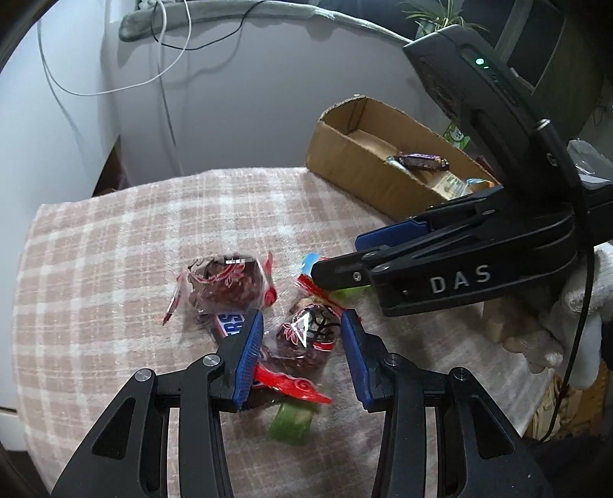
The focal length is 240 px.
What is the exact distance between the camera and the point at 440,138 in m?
0.270

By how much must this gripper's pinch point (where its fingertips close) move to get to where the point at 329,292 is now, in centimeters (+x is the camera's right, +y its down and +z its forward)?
(2.1, -0.6, 4.5)

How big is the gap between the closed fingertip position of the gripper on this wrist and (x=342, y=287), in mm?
29

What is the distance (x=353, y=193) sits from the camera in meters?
0.236

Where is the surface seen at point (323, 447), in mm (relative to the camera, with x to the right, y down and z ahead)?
(14, 126, 116)

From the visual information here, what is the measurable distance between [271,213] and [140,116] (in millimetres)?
526

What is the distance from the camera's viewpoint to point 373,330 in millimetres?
170

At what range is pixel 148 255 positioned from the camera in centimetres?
15.9

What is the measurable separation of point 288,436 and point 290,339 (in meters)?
0.073

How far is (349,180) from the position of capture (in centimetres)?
22.5

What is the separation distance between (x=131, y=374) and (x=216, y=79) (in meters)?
0.578

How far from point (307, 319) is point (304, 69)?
59.0 cm

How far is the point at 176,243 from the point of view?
170mm

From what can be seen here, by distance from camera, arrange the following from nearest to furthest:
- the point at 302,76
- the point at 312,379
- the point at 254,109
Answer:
the point at 312,379
the point at 302,76
the point at 254,109

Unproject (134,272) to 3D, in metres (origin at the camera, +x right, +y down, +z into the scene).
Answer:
(-0.129, 0.014, 0.149)

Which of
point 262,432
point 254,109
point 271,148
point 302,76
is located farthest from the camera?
point 271,148

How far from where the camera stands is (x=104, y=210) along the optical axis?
0.165 metres

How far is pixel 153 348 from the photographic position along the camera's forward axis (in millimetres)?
127

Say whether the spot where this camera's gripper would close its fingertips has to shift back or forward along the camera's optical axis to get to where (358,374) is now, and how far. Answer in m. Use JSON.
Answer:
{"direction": "back", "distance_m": 0.053}

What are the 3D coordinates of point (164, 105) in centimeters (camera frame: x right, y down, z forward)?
(-33.4, -36.0, 41.5)

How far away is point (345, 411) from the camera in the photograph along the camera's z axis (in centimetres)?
13.3

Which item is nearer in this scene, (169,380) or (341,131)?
(169,380)

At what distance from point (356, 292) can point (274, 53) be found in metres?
0.547

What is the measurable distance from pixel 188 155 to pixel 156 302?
56.9cm

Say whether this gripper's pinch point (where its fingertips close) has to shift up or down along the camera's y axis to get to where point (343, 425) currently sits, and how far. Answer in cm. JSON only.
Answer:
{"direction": "down", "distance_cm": 8.0}

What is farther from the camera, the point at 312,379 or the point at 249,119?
the point at 249,119
